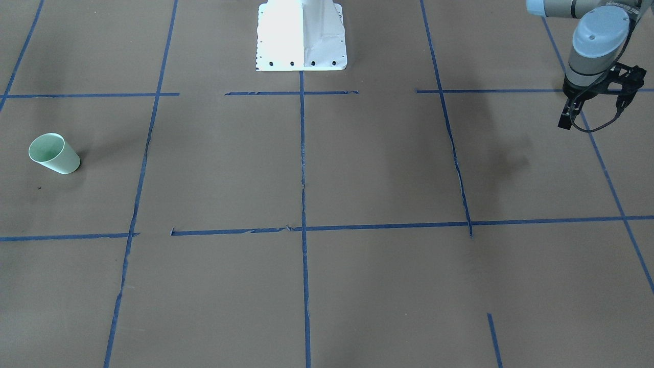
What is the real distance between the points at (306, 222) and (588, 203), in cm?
71.3
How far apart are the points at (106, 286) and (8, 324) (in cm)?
19.2
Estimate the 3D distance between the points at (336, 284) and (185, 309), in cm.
32.8
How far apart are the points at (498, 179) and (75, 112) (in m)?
1.124
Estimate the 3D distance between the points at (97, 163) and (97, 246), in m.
0.218
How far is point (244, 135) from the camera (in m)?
0.932
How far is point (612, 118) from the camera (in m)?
1.009
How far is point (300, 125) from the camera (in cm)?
95.2
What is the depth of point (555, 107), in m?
1.016
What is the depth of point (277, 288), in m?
0.778
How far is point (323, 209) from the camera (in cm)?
85.4
